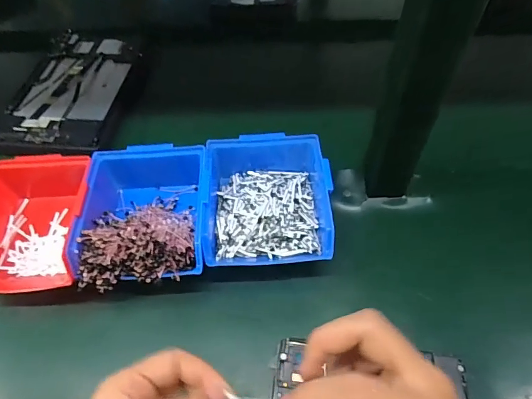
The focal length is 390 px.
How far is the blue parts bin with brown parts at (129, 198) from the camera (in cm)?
40.6
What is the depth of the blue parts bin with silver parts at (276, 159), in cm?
41.2
